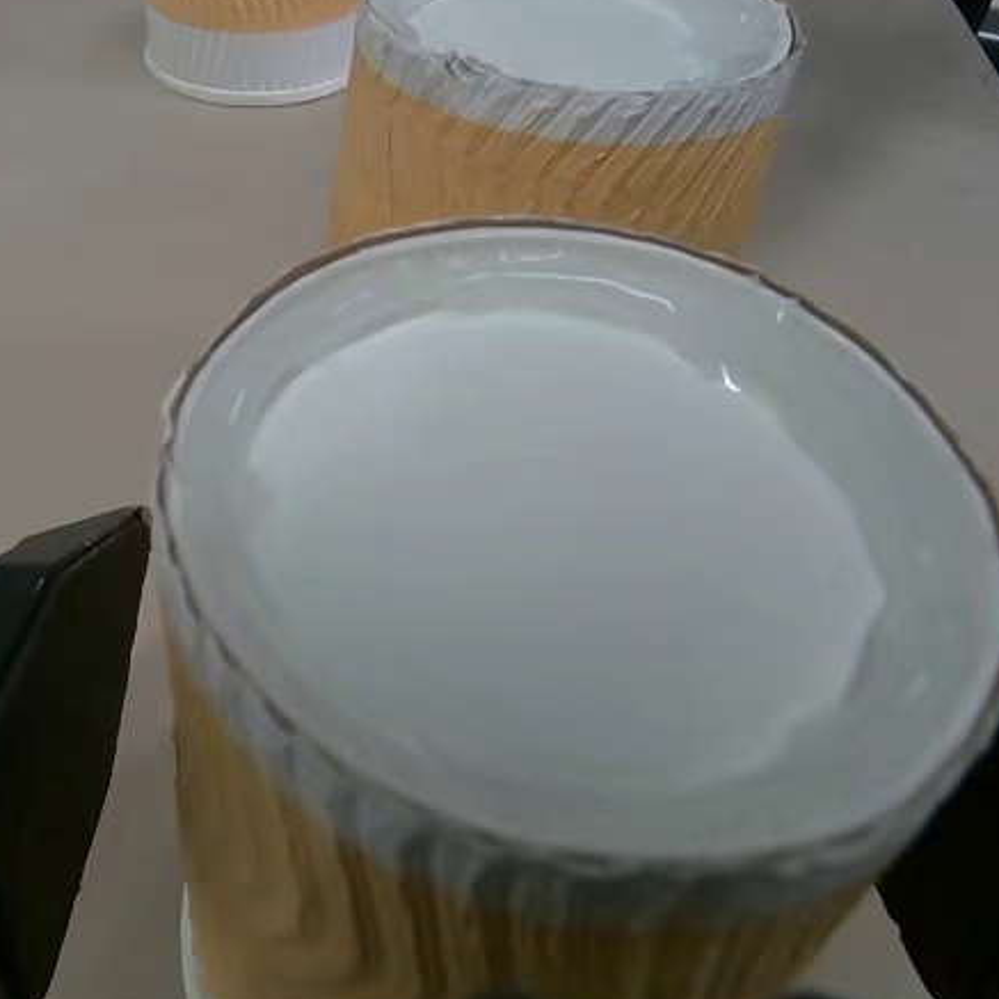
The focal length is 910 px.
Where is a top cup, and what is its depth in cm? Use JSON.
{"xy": [645, 126], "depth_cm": 10.2}
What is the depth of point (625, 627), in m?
0.06
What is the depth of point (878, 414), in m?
0.07
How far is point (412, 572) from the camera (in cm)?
6.4
